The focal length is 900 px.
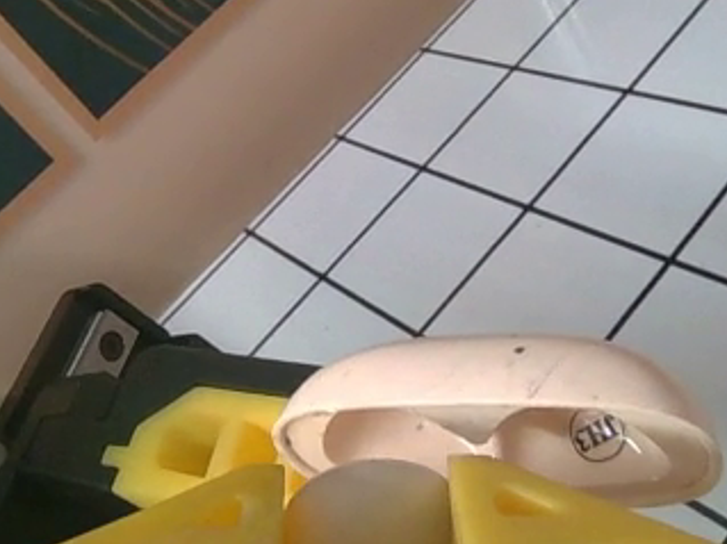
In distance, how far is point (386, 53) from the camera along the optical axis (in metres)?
0.78

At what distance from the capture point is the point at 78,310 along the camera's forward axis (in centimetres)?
18.1

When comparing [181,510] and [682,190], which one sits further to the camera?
[682,190]

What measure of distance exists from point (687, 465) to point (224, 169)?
0.65 meters

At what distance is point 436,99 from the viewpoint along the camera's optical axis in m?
0.65

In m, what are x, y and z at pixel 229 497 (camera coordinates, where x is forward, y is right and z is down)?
(0.084, -0.012, 0.020)

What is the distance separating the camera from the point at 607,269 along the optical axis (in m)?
0.47

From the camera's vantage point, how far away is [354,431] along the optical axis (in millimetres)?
113

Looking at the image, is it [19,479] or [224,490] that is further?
[19,479]

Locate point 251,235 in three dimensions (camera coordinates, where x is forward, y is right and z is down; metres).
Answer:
(0.662, -0.082, -0.027)

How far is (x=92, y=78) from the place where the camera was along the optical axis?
0.65 metres

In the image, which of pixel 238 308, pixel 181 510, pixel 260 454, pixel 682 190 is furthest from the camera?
pixel 238 308

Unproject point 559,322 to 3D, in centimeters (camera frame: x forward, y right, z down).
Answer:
(46.7, 10.0, 2.5)

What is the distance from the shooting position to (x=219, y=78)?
70.1cm

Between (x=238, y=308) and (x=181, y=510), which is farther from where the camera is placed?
(x=238, y=308)

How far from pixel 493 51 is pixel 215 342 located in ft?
0.95

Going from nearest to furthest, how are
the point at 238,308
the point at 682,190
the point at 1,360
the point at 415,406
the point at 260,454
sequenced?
1. the point at 415,406
2. the point at 260,454
3. the point at 682,190
4. the point at 238,308
5. the point at 1,360

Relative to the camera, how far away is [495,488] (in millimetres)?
84

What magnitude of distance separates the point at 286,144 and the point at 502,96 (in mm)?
213

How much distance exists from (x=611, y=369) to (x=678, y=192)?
1.341 feet

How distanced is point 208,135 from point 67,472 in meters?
0.58

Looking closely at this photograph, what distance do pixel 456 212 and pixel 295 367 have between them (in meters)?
0.42

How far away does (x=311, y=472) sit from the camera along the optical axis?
0.12 meters
